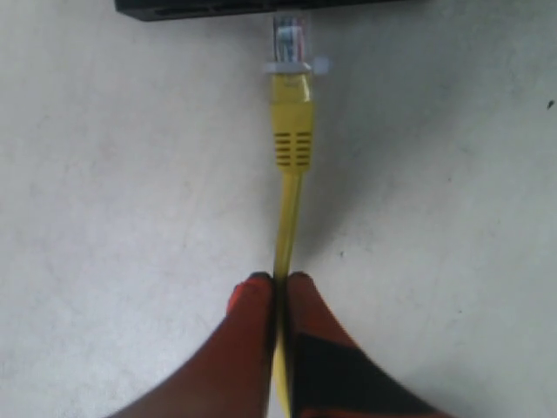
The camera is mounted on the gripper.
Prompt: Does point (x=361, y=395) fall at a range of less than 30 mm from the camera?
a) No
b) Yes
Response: a

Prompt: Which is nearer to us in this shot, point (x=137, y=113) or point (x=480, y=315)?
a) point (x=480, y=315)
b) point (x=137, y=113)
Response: b

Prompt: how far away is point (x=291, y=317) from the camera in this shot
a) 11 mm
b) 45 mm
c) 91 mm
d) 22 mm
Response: c

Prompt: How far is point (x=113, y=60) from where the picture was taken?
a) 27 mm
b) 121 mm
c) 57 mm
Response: b

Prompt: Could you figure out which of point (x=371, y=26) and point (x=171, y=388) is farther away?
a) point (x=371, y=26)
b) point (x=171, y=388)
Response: a

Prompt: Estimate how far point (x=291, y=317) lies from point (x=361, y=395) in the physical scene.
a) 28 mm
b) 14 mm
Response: a

